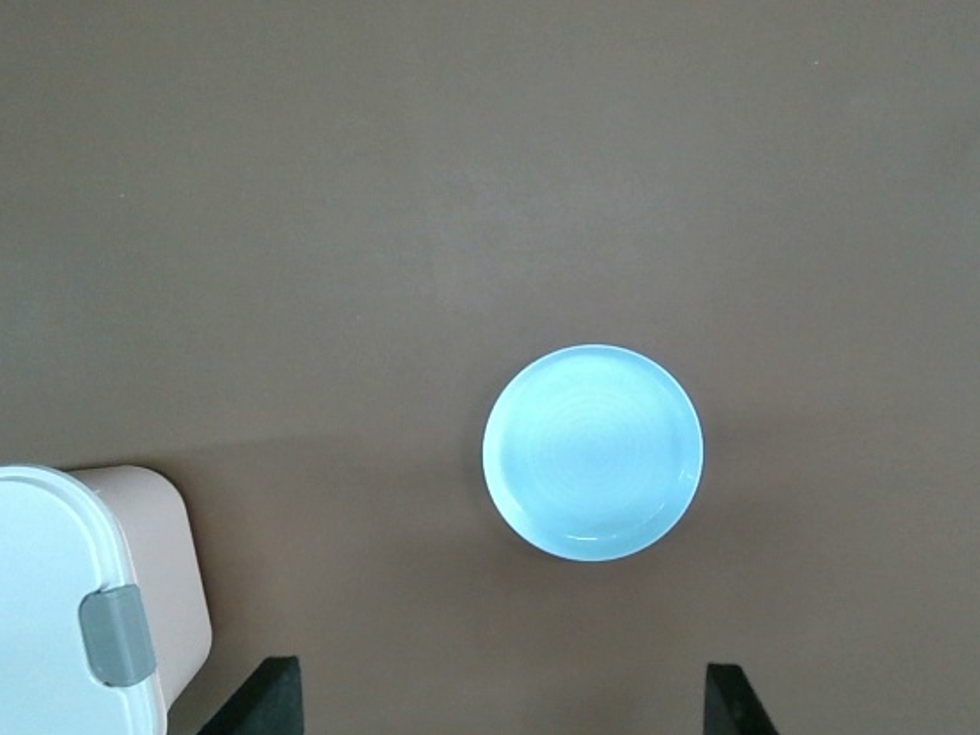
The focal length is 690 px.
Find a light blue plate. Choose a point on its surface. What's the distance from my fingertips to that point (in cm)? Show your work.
Where the fingertips would meet: at (509, 679), depth: about 16.4 cm
Light blue plate: at (592, 439), depth: about 58.7 cm
Forward = object depth - fingertip depth = 58.7 - 16.4 = 42.3 cm
Right of the fingertips: about 4.3 cm
Down from the fingertips: about -5.1 cm
Distance = sqrt(forward^2 + right^2 + down^2) = sqrt(42.3^2 + 4.3^2 + (-5.1)^2) = 42.8 cm
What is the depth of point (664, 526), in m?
0.585
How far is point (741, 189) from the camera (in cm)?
56.3
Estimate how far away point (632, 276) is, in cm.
57.1
